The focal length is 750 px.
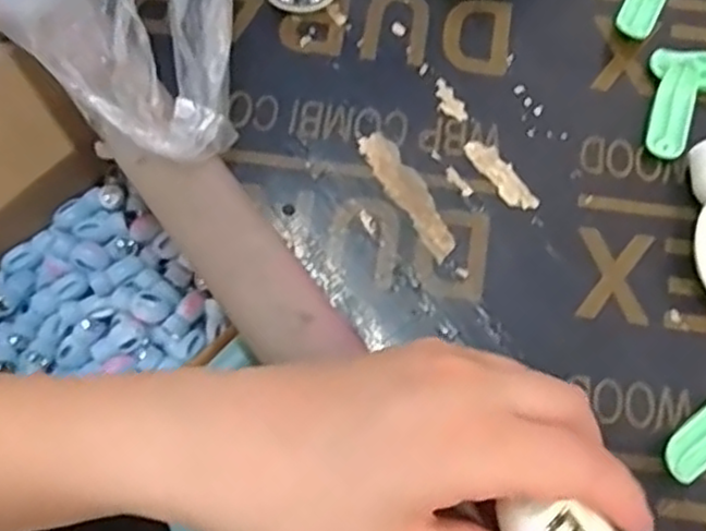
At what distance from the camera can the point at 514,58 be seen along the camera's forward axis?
1.035 feet

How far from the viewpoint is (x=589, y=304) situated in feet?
0.933

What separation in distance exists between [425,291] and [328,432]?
0.302 feet

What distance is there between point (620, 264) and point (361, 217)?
0.340 ft

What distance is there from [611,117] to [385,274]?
0.380 feet

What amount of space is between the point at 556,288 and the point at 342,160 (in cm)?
10.0

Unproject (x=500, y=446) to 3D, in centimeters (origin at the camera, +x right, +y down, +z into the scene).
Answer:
(4.1, 5.0, 20.7)

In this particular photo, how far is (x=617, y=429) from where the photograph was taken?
271mm

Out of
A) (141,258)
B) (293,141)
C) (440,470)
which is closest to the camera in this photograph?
(440,470)

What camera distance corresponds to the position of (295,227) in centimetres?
29.8

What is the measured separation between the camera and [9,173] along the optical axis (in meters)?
0.917

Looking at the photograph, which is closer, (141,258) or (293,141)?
(293,141)

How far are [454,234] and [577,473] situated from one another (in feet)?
0.366

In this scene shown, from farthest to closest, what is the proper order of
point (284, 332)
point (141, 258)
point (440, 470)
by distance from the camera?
point (141, 258), point (284, 332), point (440, 470)

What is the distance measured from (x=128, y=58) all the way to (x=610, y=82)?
196 mm

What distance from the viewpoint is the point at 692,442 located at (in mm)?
263

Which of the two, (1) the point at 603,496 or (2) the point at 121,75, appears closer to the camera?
(1) the point at 603,496

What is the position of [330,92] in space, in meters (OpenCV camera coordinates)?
(-0.009, -0.073, 0.314)

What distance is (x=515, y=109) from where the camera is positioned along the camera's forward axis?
1.009ft

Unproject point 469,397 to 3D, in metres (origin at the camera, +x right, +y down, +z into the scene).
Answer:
(0.033, 0.037, 0.210)

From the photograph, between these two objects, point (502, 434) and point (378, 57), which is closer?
point (502, 434)

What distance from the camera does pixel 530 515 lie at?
0.754 feet

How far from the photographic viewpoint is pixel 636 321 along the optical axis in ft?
0.924
